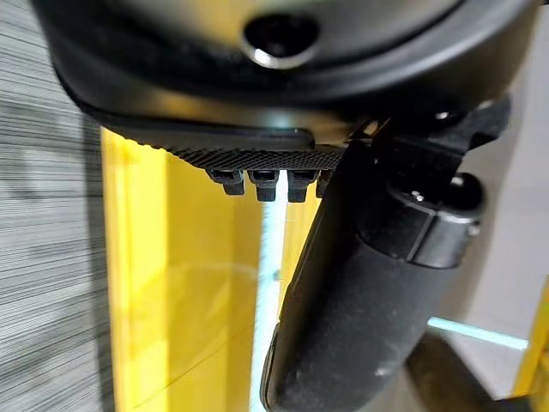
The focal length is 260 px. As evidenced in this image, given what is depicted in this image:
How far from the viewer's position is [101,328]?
0.70m

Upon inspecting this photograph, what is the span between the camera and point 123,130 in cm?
6.1

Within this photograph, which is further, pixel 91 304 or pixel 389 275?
pixel 91 304

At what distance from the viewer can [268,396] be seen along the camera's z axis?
91mm

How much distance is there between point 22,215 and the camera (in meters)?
0.52

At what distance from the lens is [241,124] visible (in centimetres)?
6.4

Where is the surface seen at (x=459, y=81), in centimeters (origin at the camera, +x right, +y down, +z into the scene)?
(3.4, -2.7, 5.1)

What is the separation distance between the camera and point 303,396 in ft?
0.27

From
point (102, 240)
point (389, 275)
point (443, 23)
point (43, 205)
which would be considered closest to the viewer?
point (443, 23)

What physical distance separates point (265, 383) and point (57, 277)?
2.367 ft

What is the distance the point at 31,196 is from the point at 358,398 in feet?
2.32

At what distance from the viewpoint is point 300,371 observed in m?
0.08

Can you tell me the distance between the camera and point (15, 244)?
0.52 m

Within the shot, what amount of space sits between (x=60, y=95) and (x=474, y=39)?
0.73 metres

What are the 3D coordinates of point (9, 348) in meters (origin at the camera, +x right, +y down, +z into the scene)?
(-0.584, 0.278, 0.533)

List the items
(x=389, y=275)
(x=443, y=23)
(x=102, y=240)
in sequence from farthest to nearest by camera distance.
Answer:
1. (x=102, y=240)
2. (x=389, y=275)
3. (x=443, y=23)

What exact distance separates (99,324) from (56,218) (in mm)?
308

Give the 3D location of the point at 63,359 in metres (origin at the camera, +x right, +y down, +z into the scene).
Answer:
(-0.546, 0.350, 0.630)

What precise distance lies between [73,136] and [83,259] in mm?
288

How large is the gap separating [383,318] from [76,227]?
0.74 metres

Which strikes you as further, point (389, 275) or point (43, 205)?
point (43, 205)

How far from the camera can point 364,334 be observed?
72 mm

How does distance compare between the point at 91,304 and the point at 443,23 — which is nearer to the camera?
the point at 443,23
